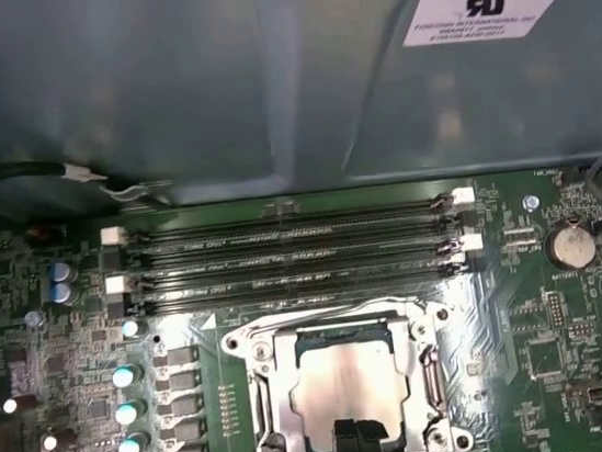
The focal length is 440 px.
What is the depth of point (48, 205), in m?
0.172
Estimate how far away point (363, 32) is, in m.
0.094
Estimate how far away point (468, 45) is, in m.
0.103
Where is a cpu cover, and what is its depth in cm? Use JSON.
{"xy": [282, 386], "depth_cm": 18.2}
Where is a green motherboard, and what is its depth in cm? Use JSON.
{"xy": [543, 362], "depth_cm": 19.8}
